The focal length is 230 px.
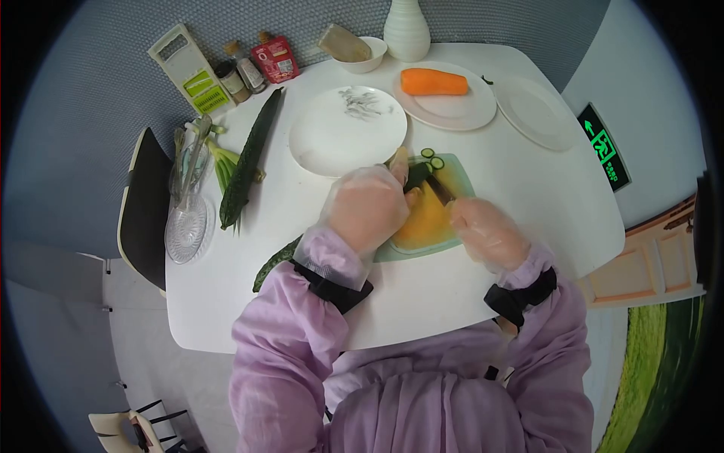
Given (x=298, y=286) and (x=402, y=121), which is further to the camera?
(x=402, y=121)

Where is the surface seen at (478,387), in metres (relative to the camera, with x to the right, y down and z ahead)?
(0.151, 0.200, 0.216)

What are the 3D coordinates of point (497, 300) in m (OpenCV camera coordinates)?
(0.167, 0.085, 0.236)

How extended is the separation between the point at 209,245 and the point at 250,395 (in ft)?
0.952

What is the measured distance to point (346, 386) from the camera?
1.267 feet

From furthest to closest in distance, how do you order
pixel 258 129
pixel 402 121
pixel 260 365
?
pixel 258 129, pixel 402 121, pixel 260 365

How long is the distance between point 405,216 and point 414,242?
51 millimetres

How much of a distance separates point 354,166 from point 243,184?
0.185 meters

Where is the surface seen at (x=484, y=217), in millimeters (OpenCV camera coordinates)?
(140, -14, 234)

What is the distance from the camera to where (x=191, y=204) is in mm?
403

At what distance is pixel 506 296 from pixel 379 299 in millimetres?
165

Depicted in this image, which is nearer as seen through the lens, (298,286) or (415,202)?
(298,286)

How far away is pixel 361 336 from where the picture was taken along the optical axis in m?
0.287

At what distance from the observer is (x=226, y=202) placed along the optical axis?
1.072ft

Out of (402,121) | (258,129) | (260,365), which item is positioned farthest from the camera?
(258,129)

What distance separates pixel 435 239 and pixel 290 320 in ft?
0.691

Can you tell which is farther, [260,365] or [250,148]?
[250,148]

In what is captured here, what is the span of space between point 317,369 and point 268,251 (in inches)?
7.82

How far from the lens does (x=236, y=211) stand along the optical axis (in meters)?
0.334

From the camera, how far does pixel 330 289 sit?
0.805 feet

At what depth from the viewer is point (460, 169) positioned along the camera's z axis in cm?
32.8

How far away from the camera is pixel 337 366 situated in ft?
1.376

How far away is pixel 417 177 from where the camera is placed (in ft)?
0.998
